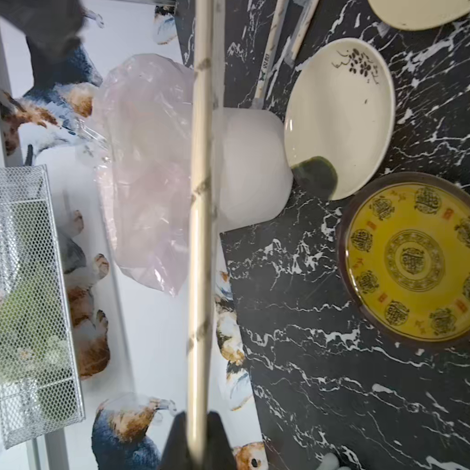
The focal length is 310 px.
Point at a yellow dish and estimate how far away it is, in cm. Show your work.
Position in the image: (422, 271)
Edge pixels: (419, 342), (424, 174)
Size in pixels = √((424 − 419)² + (342 − 174)²) = 168 px
Physical size ≈ 14.2 cm
Distance = focal length × physical size ÷ size in pixels = 310 × 14.2 ÷ 168 = 26.2 cm
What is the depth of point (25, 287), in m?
0.461
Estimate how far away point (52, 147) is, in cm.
63.0
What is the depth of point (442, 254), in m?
0.259
